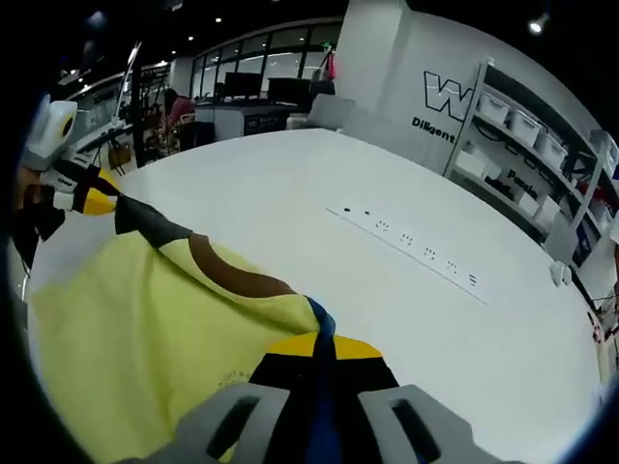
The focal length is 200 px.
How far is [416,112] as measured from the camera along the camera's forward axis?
181.8 centimetres

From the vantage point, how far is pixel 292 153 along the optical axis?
1.632ft

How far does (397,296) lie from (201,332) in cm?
19.2

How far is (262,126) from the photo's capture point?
1.798 m

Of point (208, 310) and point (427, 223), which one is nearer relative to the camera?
point (208, 310)

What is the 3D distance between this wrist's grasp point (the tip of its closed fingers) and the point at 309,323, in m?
0.020

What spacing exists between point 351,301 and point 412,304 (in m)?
0.071

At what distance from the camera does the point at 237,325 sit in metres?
0.144

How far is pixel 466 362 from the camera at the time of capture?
144mm

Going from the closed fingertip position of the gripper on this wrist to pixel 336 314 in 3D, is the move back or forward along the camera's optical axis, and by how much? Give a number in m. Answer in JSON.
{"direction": "forward", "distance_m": 0.049}

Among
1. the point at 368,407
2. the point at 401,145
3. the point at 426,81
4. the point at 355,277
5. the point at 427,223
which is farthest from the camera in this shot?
the point at 426,81

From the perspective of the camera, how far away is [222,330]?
138 millimetres

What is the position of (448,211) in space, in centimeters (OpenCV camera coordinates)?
(30.6, -7.2, 41.6)

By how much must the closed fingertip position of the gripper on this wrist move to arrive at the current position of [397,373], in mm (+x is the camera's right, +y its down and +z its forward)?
(54, 57, 10)

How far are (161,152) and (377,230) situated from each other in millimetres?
3421

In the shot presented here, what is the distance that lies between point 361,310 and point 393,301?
0.131 ft

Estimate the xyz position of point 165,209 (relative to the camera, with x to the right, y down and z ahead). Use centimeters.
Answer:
(-23.4, -4.9, 24.2)

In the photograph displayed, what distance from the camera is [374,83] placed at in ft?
5.507

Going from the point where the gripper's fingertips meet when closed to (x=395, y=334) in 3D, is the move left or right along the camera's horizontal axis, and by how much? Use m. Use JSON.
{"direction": "right", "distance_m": 0.058}

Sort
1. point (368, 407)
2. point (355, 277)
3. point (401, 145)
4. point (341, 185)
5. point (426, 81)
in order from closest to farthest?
point (368, 407) < point (355, 277) < point (341, 185) < point (401, 145) < point (426, 81)

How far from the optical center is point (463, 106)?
1.458 m

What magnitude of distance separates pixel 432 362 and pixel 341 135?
0.917 metres

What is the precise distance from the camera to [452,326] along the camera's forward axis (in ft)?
0.589

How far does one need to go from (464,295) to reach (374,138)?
0.862m

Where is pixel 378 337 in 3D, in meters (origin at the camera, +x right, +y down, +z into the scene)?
(0.052, 0.087, 0.163)

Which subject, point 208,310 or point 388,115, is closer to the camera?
point 208,310

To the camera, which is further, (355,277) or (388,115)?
(388,115)
